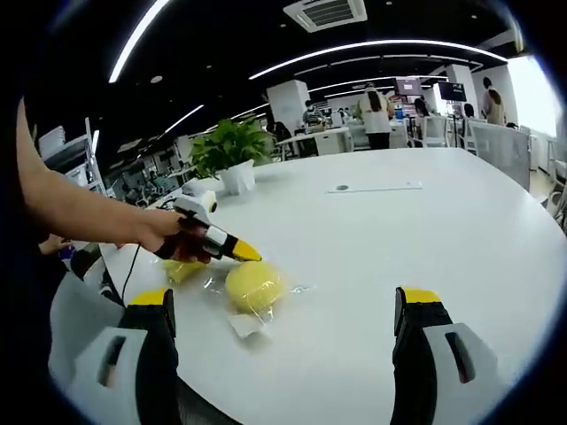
Which of pixel <384, 256> or pixel <384, 82> is the shorter distance from the camera?
Answer:
Pixel <384, 256> is closer.
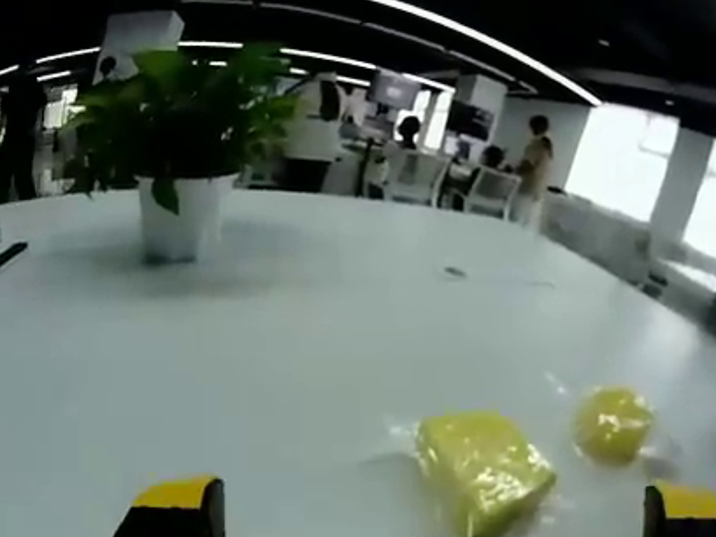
Which of pixel <697, 93> or pixel <281, 299> is the shorter distance from the camera?
Answer:
Pixel <281, 299> is closer.
